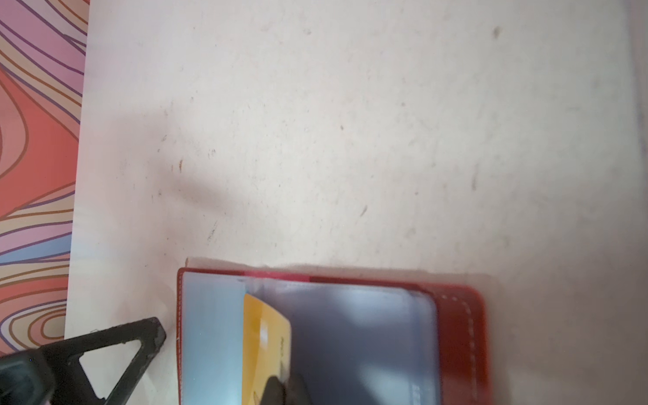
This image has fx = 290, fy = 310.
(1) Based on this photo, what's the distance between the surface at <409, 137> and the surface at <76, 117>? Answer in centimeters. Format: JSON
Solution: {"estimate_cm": 51.1}
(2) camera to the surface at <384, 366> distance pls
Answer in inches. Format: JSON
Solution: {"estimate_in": 3.6}
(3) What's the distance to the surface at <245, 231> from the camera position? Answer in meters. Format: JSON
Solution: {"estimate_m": 0.141}
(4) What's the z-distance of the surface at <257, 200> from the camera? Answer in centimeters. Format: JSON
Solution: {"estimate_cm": 13.7}
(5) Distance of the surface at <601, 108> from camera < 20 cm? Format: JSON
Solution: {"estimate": true}
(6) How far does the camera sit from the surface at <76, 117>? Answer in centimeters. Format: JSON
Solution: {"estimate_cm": 39.9}
